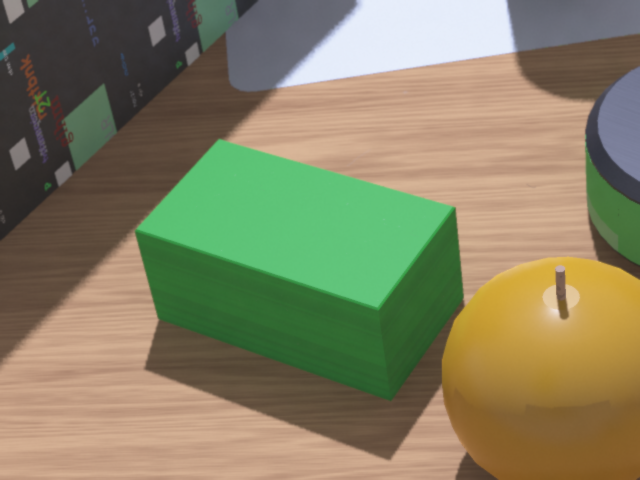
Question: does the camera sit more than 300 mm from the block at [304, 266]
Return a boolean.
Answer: True

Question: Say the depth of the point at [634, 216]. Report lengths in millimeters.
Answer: Maybe 509 mm.

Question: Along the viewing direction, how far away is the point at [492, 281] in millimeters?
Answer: Its depth is about 454 mm.

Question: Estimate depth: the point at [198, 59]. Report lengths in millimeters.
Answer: It's 640 mm away.

